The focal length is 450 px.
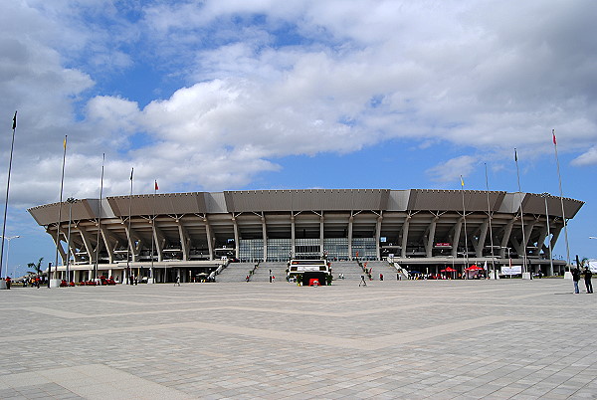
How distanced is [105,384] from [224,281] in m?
63.1

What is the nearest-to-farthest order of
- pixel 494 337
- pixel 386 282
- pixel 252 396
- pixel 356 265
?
pixel 252 396
pixel 494 337
pixel 386 282
pixel 356 265

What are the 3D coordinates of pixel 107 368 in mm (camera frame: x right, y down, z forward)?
(-2955, 2616, 6961)

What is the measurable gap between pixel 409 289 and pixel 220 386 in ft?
98.4

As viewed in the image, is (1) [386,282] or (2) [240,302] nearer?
(2) [240,302]

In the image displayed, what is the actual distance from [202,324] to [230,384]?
7073 millimetres

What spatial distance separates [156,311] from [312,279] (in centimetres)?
2956

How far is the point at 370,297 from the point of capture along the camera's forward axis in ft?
79.8

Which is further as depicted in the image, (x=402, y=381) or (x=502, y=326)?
(x=502, y=326)

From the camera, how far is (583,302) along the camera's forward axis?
18.2m

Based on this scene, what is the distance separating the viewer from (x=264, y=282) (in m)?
63.0

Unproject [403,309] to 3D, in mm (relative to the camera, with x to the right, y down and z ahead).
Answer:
(3823, 4004, 16344)

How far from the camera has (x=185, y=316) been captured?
15031mm

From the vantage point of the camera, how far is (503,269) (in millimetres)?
68375

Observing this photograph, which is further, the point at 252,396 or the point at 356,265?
the point at 356,265

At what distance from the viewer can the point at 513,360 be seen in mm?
7203

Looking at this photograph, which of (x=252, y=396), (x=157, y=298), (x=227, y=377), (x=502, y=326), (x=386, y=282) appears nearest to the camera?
(x=252, y=396)

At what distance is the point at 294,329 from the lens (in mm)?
11312

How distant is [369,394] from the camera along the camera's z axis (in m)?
5.35

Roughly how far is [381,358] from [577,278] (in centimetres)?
2039

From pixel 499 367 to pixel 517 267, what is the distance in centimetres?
6826

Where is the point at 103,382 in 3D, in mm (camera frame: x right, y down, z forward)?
(-2633, 2471, 6074)

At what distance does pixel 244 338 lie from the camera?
32.7ft
